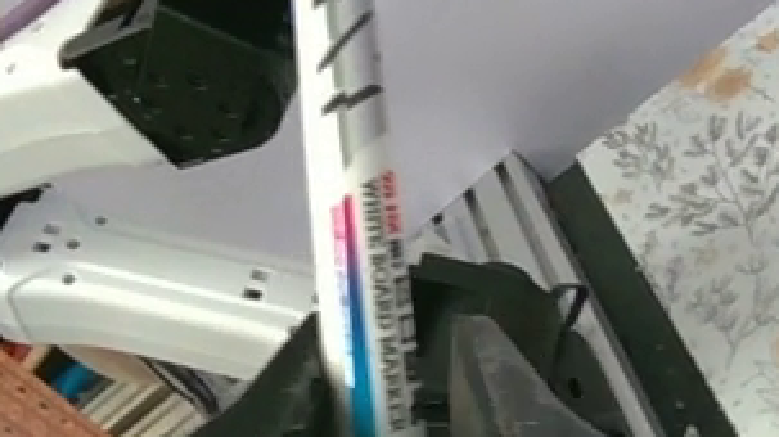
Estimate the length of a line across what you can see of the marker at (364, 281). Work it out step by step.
True span ≈ 1.1 cm
Edges: (316, 287), (408, 276)
Span in pixels = √((408 − 316)² + (287 − 276)²) = 93 px
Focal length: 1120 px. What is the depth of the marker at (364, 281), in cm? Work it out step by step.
Distance from the camera = focal length × true span / span in pixels = 1120 × 1.1 / 93 = 13.2 cm
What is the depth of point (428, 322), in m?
0.478
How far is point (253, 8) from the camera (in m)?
0.323
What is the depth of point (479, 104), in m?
0.789
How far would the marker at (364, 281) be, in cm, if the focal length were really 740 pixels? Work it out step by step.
Distance from the camera = focal length × true span / span in pixels = 740 × 1.1 / 93 = 8.8 cm
